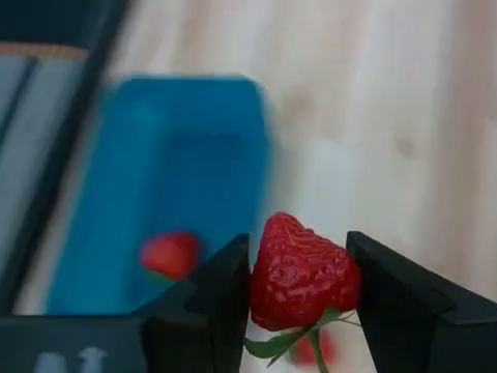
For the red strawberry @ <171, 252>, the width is 4.1 cm.
